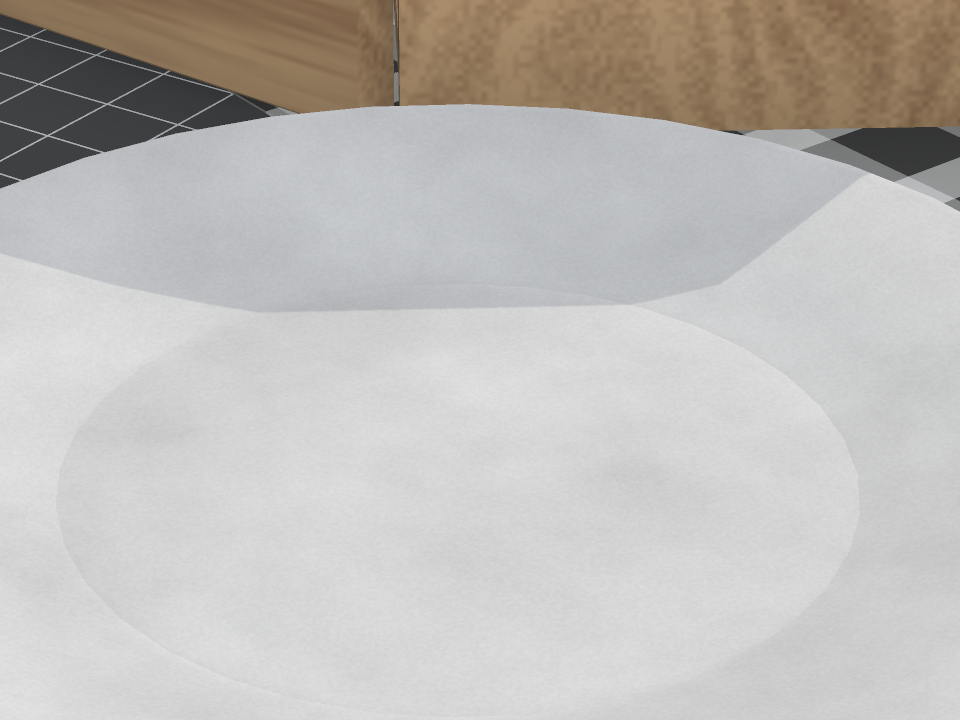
Tell me the distance from the viewpoint to the point at [847, 215]. [millimeters]
Answer: 556
At what distance from the camera does the point at [835, 171] appear? [millimeters]
Answer: 568
How far would I have to move to get from the point at [835, 171] to the point at [914, 385] in a straight line? [millimeters]
Answer: 75
Where along the depth axis is the point at [914, 385], counting from the camera? [millimeters]
Answer: 510
which of the point at [87, 398] and the point at [702, 73] does the camera see from farther away
Answer: point at [702, 73]
